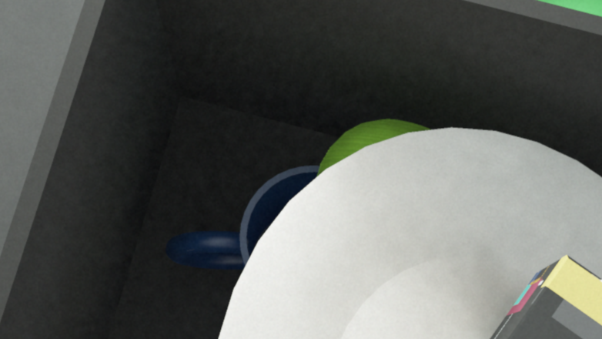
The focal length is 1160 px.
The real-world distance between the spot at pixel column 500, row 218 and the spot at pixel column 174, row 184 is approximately 205 mm.
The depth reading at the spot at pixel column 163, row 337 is 593 mm.
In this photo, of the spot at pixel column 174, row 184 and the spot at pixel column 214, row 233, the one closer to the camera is the spot at pixel column 214, row 233.
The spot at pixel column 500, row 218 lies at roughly 471 mm from the camera.
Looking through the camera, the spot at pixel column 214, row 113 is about 622 mm away.
